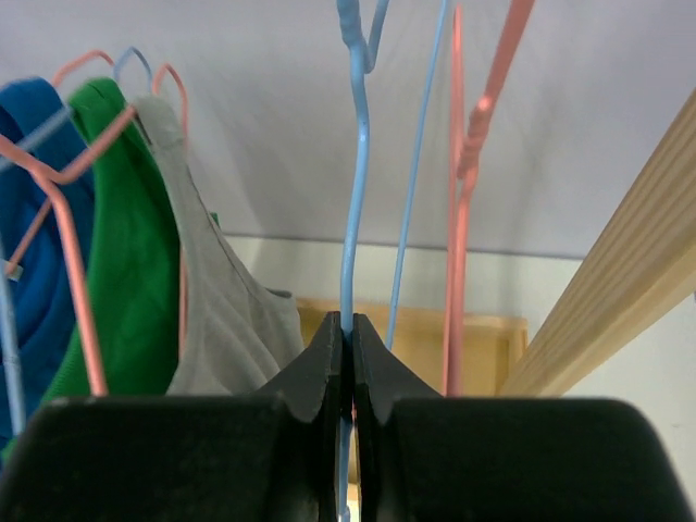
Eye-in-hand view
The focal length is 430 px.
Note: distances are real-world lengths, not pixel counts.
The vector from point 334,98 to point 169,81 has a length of 18 cm.
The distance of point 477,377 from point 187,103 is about 49 cm.
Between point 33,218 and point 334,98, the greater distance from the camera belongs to point 334,98.
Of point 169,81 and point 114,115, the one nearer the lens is point 114,115.
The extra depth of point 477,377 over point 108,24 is 16 cm.
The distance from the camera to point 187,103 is 47 cm.
